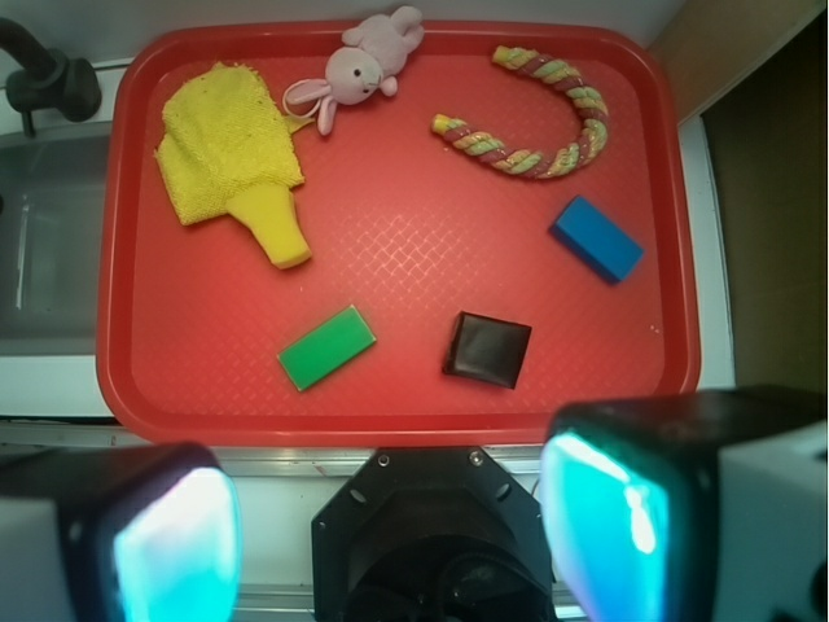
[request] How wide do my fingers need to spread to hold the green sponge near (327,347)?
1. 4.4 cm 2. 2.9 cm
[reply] 2.
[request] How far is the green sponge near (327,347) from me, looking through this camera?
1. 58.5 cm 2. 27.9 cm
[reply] 2.
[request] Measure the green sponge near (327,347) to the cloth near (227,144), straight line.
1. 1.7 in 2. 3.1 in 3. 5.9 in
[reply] 3.
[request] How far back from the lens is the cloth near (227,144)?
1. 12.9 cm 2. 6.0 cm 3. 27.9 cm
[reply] 3.
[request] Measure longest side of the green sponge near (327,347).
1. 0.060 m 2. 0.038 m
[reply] 1.
